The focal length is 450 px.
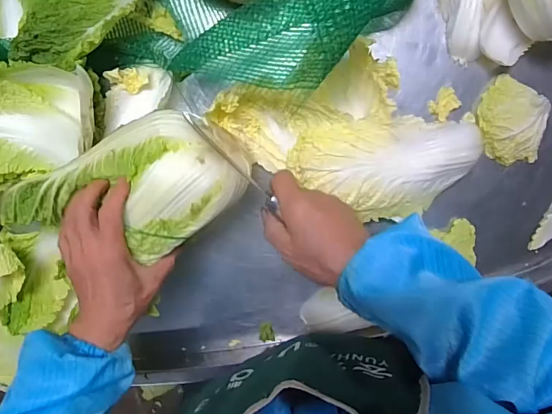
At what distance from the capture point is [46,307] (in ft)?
1.72

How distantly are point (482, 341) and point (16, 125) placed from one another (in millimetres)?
540

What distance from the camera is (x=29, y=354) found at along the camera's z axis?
1.104 feet

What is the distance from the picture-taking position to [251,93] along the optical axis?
1.418 ft

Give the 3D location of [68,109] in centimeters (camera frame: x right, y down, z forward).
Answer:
(-24.5, -11.0, 48.3)

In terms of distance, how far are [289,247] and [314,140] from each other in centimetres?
12.6

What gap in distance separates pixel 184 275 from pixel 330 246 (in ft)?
0.84

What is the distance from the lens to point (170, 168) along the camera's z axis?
381 mm

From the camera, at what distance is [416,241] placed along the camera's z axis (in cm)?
36.1

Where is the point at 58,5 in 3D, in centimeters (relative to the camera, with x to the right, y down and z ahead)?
(-25.4, -23.2, 44.5)

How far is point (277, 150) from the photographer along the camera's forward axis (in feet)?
1.57

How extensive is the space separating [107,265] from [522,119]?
443 millimetres

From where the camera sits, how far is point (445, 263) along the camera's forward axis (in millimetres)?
378

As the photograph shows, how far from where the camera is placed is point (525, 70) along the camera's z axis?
0.46 meters

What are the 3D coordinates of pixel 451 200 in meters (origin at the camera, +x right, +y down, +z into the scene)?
(0.203, -0.001, 0.494)

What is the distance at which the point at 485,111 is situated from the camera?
45.4 cm
